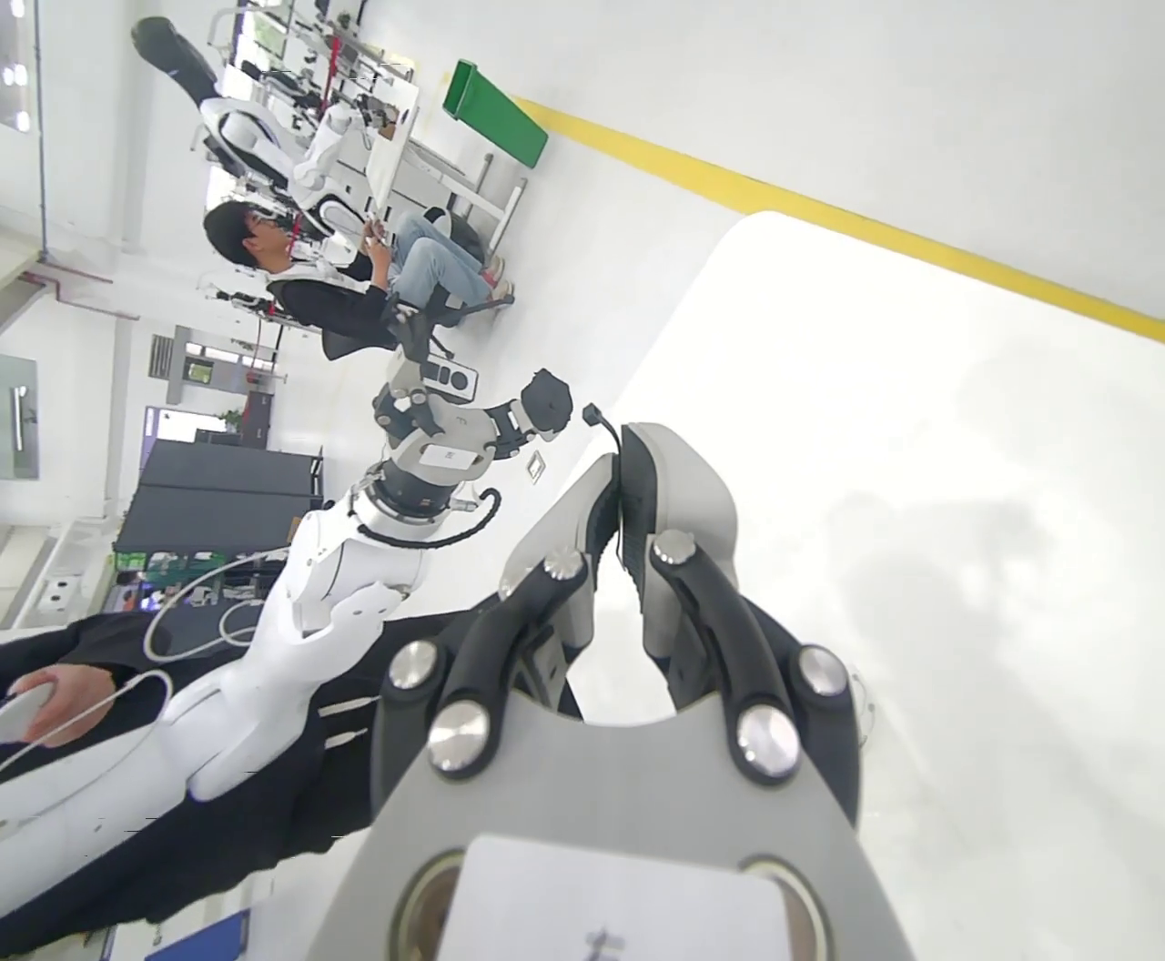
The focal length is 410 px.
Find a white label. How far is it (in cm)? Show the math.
Location: (528, 899)
Endpoints: (454, 898), (781, 898)
Apparent size = 781 − 454 = 327 px
Real size ≈ 3.5 cm
Depth = focal length × real size / apparent size = 410 × 3.5 / 327 = 4.4 cm
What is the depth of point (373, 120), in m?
2.14
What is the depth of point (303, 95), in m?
3.90
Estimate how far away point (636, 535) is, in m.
0.11
